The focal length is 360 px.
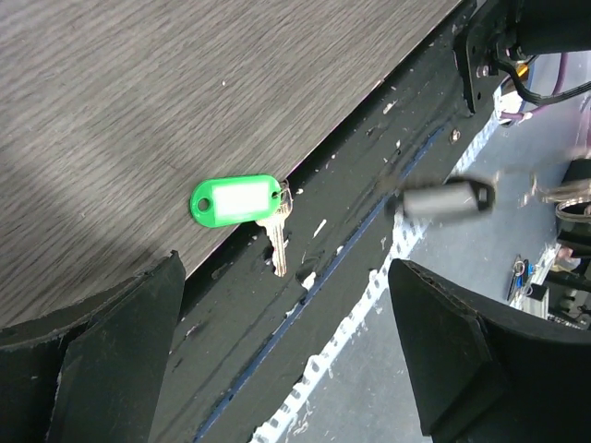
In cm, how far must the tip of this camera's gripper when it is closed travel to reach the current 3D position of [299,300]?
7.7

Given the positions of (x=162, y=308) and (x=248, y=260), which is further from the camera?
(x=248, y=260)

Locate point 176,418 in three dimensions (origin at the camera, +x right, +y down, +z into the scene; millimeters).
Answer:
(-60, 97, 179)

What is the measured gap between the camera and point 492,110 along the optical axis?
342mm

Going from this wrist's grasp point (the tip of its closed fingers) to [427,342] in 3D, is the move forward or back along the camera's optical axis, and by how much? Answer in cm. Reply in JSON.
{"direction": "back", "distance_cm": 3.8}

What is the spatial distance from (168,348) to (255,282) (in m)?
0.07

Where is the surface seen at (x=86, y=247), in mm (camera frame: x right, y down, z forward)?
(-78, 9, 133)

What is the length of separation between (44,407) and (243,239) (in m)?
0.12

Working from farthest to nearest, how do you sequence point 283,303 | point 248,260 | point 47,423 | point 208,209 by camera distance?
point 283,303 → point 248,260 → point 208,209 → point 47,423

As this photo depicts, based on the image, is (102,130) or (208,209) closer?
(102,130)

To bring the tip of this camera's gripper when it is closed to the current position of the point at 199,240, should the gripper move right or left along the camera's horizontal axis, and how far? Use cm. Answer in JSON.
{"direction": "left", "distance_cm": 4.1}

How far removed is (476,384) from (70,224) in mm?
135

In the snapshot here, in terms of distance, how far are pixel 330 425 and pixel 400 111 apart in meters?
0.24

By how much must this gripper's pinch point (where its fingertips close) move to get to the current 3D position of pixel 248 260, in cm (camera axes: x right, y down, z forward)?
(-2.1, 0.1, 3.8)

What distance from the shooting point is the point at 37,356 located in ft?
0.20

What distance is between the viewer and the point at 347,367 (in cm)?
27.5

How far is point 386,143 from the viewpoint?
24.4cm

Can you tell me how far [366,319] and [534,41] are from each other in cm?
27.0

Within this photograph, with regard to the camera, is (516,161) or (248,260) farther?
(516,161)

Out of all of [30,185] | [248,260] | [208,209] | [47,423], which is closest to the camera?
[47,423]

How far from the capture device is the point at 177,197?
153 mm

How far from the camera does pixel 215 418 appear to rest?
195 mm

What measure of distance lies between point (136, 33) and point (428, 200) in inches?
9.15

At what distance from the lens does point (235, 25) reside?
0.15m

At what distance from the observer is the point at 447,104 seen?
0.28 m

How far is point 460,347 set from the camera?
0.09m

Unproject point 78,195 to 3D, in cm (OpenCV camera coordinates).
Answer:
(-7.8, -1.0, 12.8)
